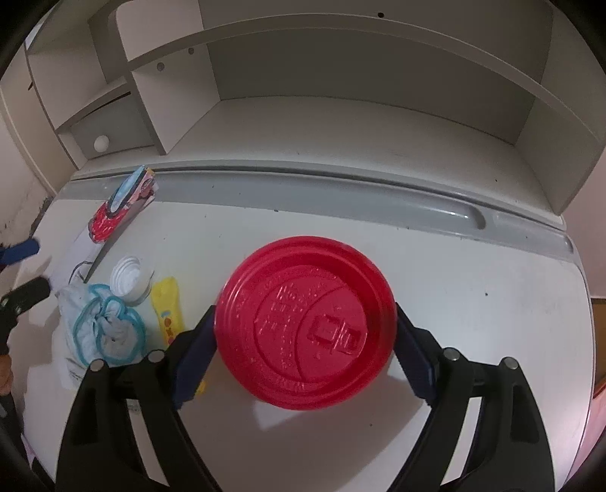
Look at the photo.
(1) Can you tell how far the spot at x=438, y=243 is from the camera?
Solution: 0.133 metres.
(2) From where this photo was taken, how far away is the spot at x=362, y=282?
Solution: Roughly 0.105 metres from the viewpoint.
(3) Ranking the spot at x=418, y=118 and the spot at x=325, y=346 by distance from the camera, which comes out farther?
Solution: The spot at x=418, y=118 lies farther out.
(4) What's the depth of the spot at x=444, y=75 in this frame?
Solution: The camera is 0.182 metres from the spot at x=444, y=75.
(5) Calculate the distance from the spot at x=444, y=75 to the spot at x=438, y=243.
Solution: About 0.226 metres.
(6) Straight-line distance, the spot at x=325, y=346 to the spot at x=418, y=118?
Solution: Around 0.272 metres.
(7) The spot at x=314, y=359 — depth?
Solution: Approximately 0.094 metres.
